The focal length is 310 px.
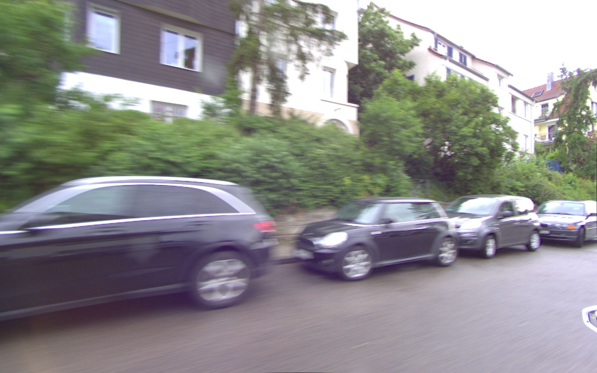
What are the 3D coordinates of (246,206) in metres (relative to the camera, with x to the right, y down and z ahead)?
(-0.79, 0.25, 4.46)

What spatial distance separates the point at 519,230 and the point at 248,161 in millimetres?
7506

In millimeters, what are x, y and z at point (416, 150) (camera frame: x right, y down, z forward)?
(5207, -1640, 13814)

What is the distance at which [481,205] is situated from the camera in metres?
9.34

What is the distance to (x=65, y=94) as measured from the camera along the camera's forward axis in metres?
9.46

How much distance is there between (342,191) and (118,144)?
20.5 feet

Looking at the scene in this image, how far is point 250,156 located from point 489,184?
12308 mm

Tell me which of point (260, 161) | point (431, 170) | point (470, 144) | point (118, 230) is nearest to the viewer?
point (118, 230)

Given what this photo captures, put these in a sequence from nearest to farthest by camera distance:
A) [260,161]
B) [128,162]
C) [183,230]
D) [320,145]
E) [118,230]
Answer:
[118,230]
[183,230]
[128,162]
[260,161]
[320,145]

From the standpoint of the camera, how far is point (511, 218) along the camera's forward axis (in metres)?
8.17

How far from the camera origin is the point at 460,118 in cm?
1345

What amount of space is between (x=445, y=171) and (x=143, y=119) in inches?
577

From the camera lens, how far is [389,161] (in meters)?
10.3

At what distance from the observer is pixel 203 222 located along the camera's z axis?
150 inches

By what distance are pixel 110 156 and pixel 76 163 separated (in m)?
0.72

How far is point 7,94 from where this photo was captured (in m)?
7.27

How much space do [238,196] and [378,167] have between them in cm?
764

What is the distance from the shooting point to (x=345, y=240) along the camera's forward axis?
5307 mm

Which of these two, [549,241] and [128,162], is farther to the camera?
[549,241]

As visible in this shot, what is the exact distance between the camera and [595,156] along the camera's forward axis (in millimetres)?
25079

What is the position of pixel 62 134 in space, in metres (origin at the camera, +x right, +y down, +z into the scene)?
(-4.66, -1.02, 5.98)

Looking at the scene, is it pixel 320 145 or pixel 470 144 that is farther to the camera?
pixel 470 144

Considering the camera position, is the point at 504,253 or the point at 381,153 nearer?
the point at 504,253
